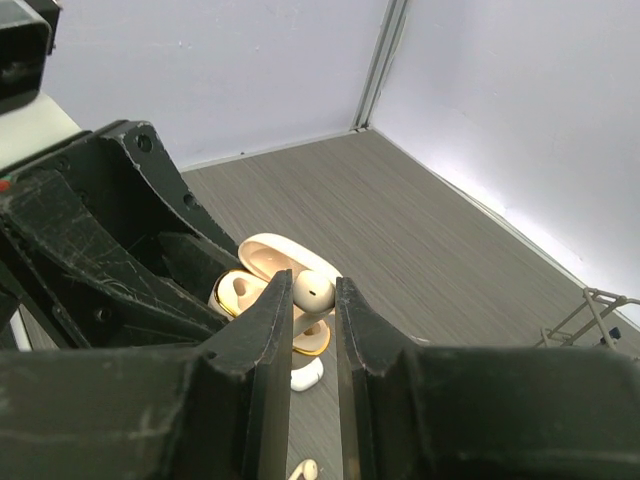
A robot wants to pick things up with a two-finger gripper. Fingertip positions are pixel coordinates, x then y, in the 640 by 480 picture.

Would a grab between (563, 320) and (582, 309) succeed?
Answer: No

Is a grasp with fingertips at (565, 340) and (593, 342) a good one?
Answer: Yes

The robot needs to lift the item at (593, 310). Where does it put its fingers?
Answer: [[556, 304], [590, 325]]

